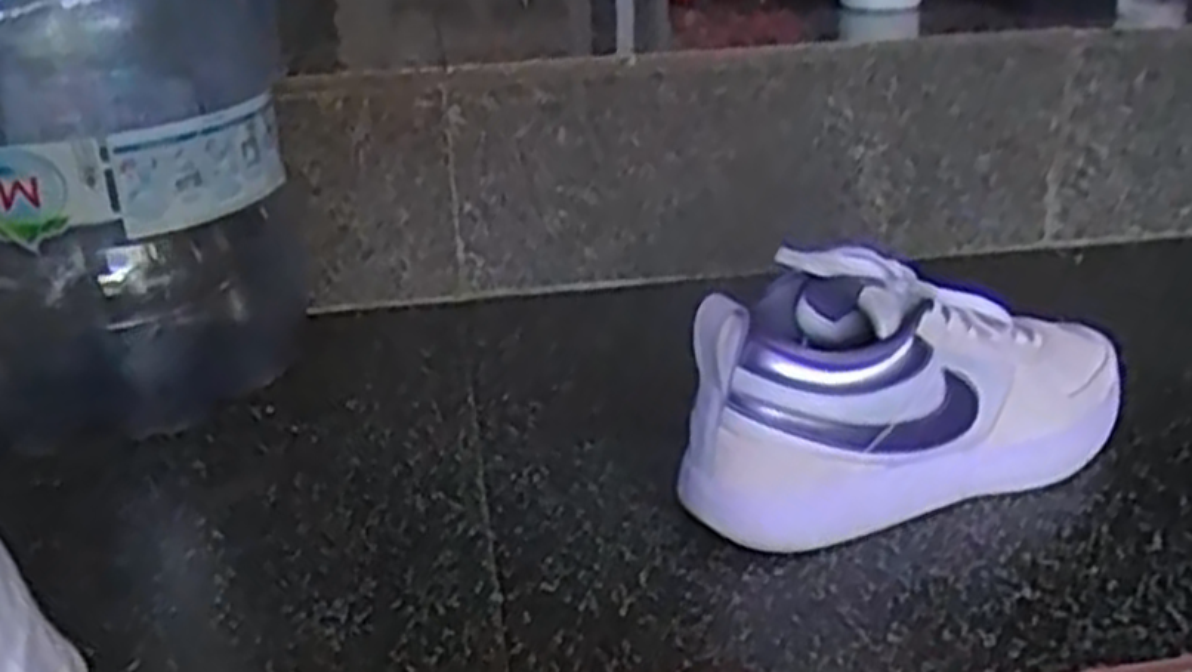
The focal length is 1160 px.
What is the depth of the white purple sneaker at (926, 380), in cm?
63.0
